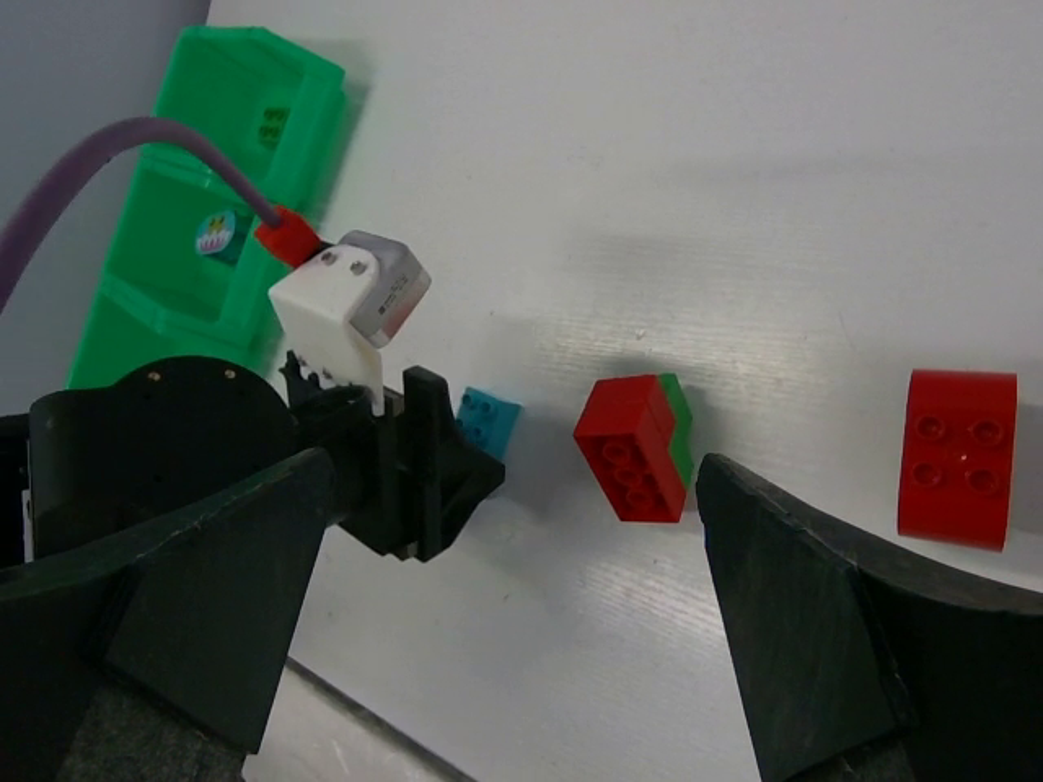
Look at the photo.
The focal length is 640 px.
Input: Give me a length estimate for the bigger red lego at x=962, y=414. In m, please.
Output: roughly 0.059m
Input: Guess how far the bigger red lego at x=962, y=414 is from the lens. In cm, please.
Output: roughly 21.5cm
